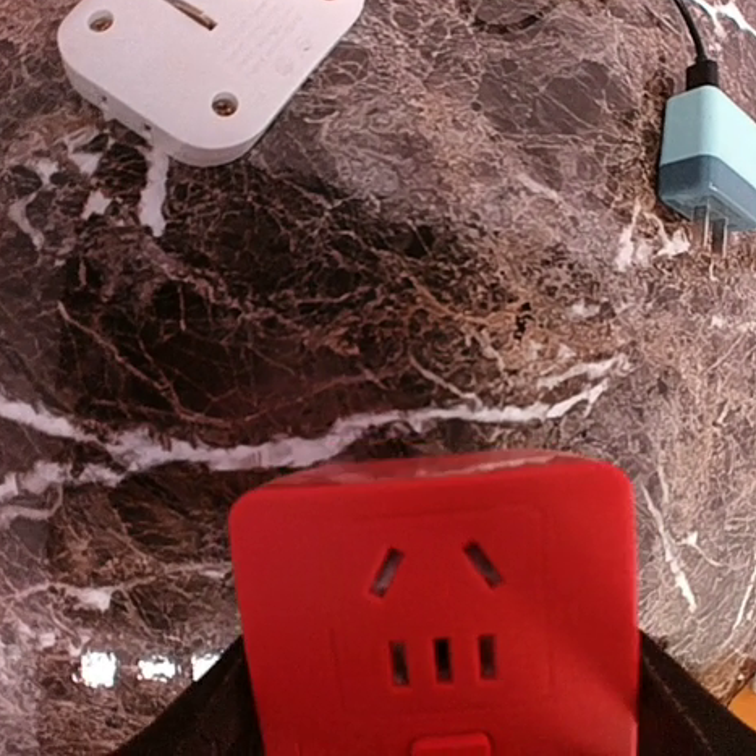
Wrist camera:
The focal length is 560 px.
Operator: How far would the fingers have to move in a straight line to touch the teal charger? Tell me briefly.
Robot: My estimate: 18 cm.
